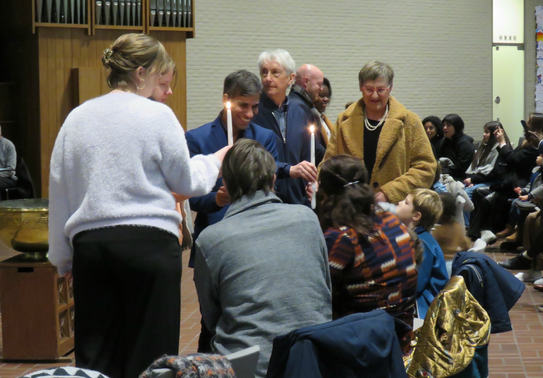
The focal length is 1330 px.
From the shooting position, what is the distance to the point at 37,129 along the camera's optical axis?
1778 cm

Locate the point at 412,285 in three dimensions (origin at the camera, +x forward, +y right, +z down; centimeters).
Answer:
(448, 48, 32)

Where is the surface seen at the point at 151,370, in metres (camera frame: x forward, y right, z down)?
(2.57, -0.23, 0.35)

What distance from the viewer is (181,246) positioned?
15.2 ft

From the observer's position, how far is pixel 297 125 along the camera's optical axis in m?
7.16

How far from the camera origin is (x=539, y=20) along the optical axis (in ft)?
85.0

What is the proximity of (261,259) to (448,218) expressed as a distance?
3.39 meters

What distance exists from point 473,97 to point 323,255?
73.6 ft

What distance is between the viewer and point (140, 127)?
3.88 meters

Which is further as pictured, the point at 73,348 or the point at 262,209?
the point at 73,348

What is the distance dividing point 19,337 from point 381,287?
3.63 meters

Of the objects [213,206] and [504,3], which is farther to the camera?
[504,3]

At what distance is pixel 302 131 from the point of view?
23.7 feet

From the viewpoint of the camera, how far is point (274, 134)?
6037mm

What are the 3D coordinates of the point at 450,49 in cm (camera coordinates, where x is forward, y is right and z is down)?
(2539, 342, -267)

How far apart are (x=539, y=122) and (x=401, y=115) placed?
304 inches

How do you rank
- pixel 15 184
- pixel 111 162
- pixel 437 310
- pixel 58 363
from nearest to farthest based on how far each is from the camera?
pixel 111 162, pixel 437 310, pixel 58 363, pixel 15 184

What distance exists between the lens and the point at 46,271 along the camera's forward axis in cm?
734

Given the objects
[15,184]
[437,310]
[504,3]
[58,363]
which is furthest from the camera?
[504,3]

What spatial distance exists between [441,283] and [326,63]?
17500mm

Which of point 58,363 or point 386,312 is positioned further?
point 58,363

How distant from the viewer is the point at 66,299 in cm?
762

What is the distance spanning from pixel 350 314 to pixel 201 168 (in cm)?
68
